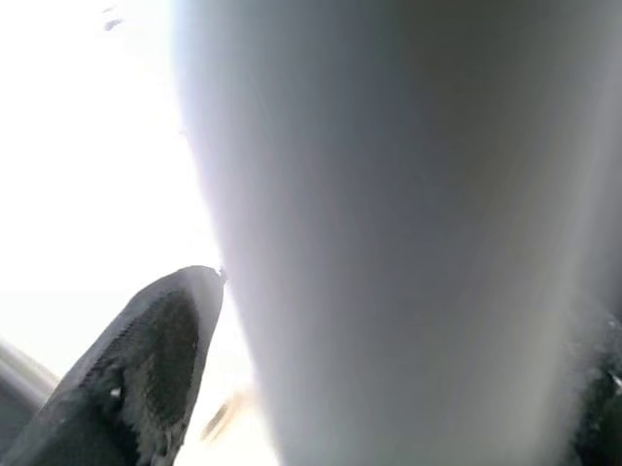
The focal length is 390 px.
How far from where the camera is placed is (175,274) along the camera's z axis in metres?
0.093

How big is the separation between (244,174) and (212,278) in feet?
0.179

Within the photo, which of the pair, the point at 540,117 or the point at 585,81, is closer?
the point at 585,81

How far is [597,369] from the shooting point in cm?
6.4

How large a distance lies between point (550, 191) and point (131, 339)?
0.548 ft

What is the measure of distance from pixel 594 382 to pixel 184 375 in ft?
0.239

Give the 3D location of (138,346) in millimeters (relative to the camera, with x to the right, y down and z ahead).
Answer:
(-30, 20, 67)

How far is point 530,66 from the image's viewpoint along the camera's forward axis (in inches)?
6.63

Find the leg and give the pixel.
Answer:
(389, 233)

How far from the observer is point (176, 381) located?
0.077 meters

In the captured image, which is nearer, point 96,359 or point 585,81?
point 96,359

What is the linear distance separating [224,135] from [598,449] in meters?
0.146

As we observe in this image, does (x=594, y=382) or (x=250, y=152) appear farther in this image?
(x=250, y=152)

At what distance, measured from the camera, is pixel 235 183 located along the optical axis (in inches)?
5.90

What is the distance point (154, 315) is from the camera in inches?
2.96

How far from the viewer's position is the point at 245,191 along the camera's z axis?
0.470 feet

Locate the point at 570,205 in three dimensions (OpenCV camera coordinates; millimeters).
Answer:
(67, -7, 103)

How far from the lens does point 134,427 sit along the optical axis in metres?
0.066
